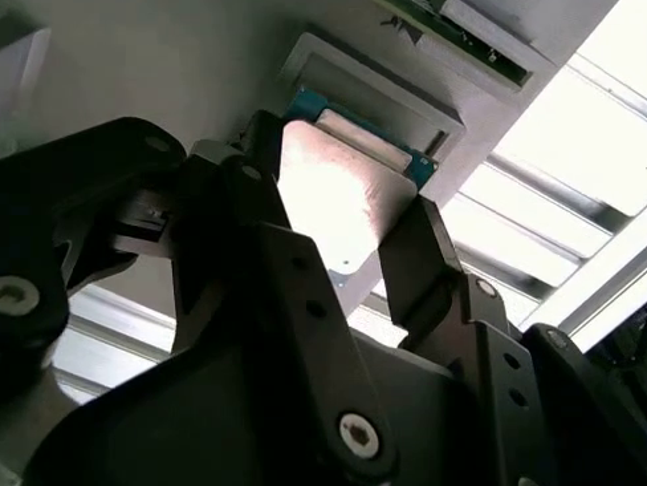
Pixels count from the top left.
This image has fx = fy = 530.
[INFO] the spot at x=637, y=199 depth: 19 centimeters
[INFO] depth to the spot at x=426, y=279: 14 centimeters
[INFO] measured distance the spot at x=247, y=148 to the spot at x=214, y=454: 8 centimeters
[INFO] depth of the spot at x=247, y=148: 13 centimeters
[INFO] camera range to the spot at x=214, y=454: 6 centimeters
[INFO] the spot at x=637, y=199 to the spot at x=426, y=279 straight line: 11 centimeters
[INFO] depth to the spot at x=354, y=60: 15 centimeters
[INFO] depth difference (the spot at x=271, y=85 farther than the spot at x=393, y=379): 8 centimeters
